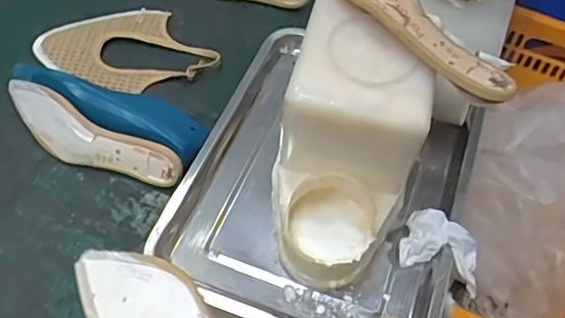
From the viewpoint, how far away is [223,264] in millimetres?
581

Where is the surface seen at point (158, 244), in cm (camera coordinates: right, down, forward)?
(-12.5, 8.6, 57.9)

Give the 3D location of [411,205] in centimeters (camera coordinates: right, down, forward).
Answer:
(14.2, 5.2, 62.2)

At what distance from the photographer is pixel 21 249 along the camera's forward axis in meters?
0.64

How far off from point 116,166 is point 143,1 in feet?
1.06

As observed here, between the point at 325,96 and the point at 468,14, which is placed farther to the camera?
the point at 468,14

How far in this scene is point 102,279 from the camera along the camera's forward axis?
44.3cm

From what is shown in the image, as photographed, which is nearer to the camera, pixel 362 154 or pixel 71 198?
pixel 362 154

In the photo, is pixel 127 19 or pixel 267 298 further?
pixel 127 19

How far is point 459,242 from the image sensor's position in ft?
1.88

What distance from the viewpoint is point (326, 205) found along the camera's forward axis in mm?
575

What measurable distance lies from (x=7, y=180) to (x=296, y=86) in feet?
1.31

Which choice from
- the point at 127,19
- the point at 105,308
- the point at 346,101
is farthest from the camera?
the point at 127,19

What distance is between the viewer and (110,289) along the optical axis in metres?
0.43

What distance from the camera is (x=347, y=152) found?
1.747ft

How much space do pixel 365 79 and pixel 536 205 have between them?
583 millimetres

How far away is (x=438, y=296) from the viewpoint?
538mm

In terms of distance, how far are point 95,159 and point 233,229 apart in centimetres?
20.5

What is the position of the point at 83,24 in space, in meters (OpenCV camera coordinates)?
(-0.292, -0.197, 0.840)

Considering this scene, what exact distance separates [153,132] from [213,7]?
1.002ft

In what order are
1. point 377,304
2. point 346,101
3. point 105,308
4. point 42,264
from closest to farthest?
point 105,308 < point 346,101 < point 377,304 < point 42,264

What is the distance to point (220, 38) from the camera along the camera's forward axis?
85.7 centimetres

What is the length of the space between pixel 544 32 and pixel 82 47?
794mm
